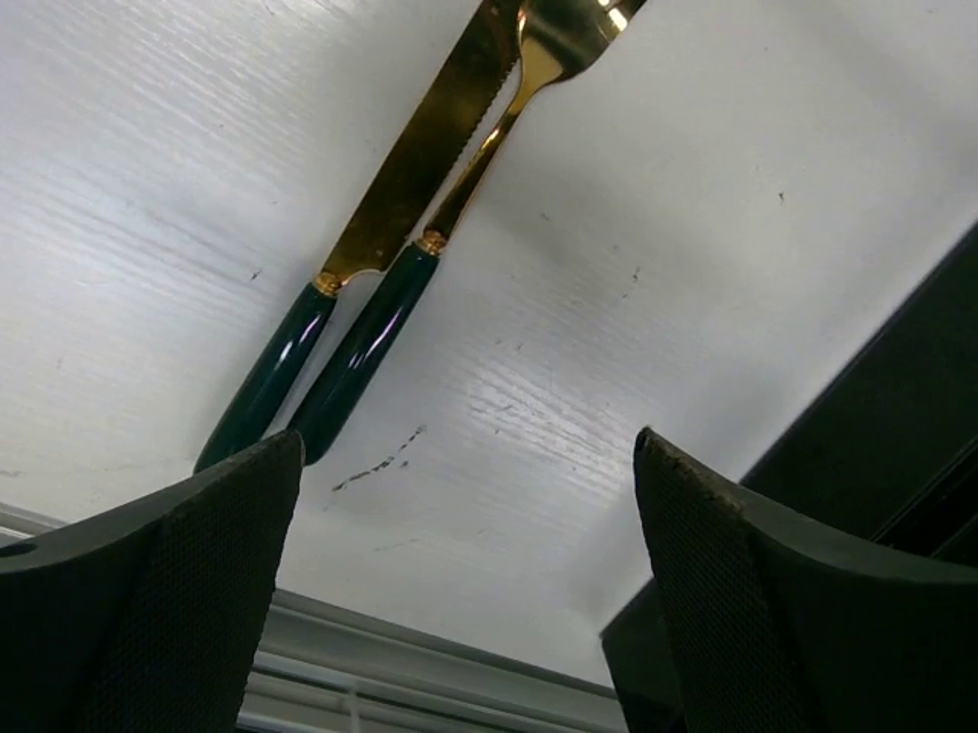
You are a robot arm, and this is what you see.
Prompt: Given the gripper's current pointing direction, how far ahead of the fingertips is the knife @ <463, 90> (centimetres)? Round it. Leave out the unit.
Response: 7

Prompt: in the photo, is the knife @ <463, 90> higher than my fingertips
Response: Yes

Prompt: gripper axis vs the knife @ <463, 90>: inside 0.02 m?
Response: No

